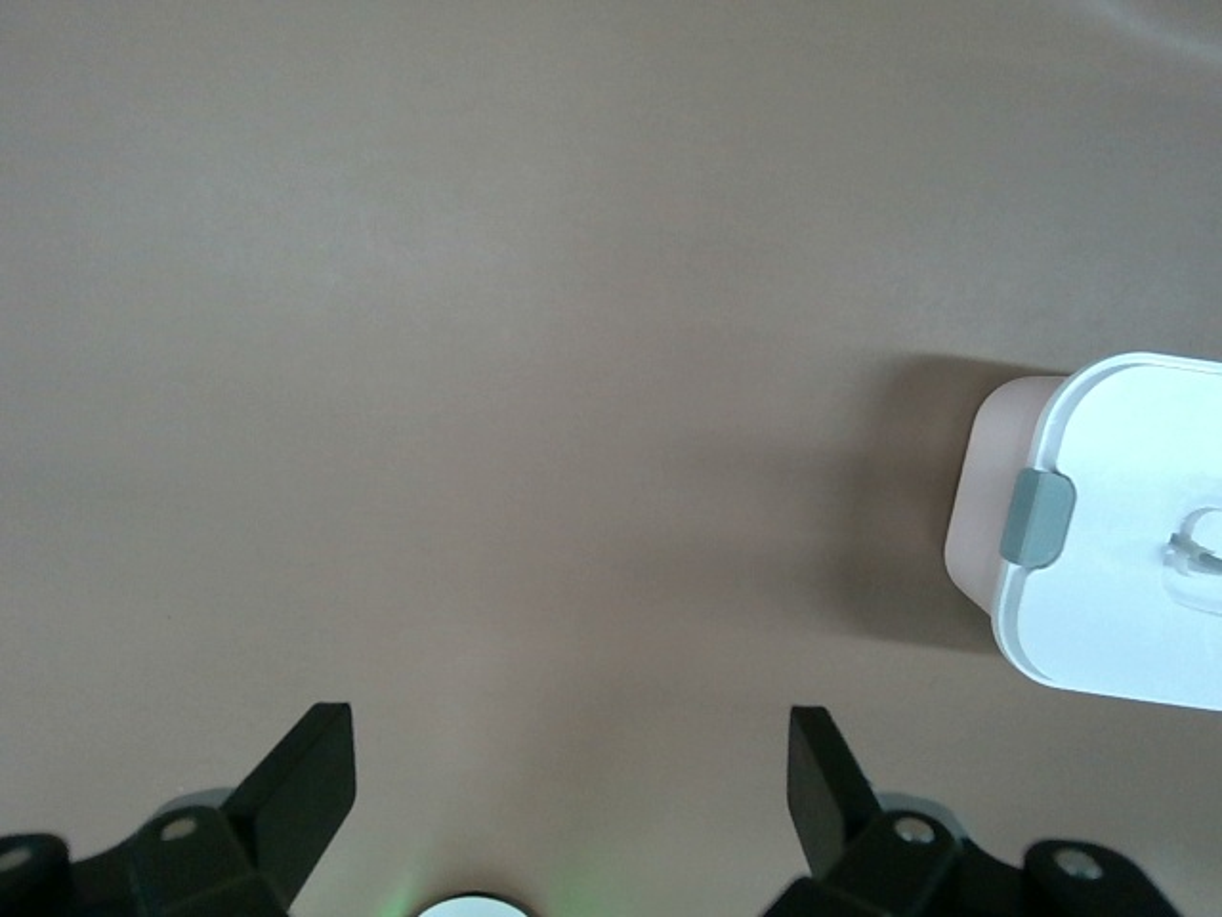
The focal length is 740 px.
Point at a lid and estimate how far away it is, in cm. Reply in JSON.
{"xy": [1110, 593], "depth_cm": 50.4}
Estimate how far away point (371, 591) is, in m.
0.640
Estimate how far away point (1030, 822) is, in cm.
70.7
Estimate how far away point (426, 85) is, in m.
0.571
